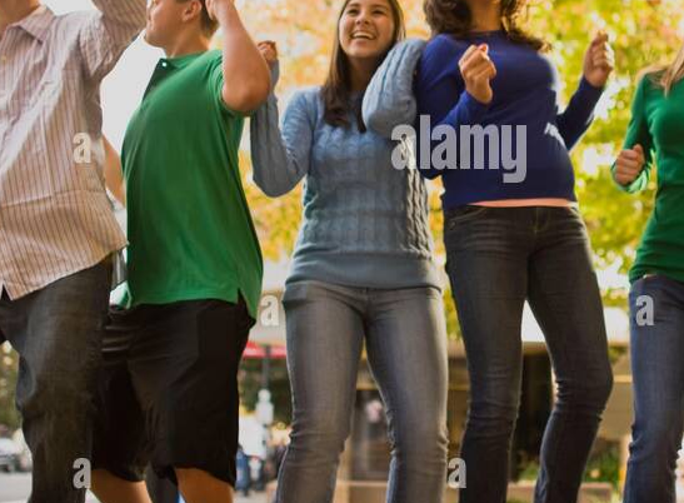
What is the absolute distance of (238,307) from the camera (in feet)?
11.0

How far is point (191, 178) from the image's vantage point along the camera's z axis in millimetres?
3444

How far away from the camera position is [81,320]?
326 cm

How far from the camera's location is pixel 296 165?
11.9 ft

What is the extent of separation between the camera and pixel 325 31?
12.0 meters

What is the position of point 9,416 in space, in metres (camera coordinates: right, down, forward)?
(-17.08, 8.47, 62.00)

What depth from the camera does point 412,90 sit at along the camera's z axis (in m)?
3.56

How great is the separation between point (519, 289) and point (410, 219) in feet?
1.36

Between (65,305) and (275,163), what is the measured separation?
0.73 meters

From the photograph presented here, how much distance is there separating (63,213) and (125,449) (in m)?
0.76

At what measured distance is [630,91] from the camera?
935cm

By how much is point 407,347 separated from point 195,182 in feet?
2.60

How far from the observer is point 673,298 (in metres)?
3.41

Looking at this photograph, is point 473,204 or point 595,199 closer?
point 473,204

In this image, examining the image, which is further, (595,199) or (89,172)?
(595,199)

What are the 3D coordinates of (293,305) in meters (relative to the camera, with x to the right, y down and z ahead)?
(-0.14, 0.16, 3.50)

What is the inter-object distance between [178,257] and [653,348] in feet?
4.67

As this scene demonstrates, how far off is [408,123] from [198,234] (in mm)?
727

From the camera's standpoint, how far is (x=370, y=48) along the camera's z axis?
376cm

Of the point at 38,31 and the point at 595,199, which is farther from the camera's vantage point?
the point at 595,199

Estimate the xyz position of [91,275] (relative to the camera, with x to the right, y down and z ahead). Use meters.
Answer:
(-0.69, 0.07, 3.31)
